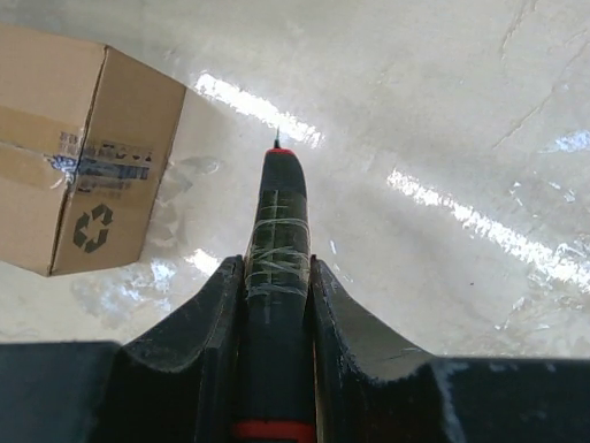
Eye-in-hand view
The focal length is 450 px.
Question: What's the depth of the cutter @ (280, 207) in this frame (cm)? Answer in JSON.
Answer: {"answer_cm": 14.7}

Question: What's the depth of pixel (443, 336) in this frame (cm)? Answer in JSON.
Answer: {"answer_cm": 29.6}

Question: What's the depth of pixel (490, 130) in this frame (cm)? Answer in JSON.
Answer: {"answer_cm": 28.8}

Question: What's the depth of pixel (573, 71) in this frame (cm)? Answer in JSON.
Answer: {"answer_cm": 27.5}

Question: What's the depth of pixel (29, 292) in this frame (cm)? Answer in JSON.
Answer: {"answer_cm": 38.8}

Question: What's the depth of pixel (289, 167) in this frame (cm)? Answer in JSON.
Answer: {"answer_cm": 17.2}

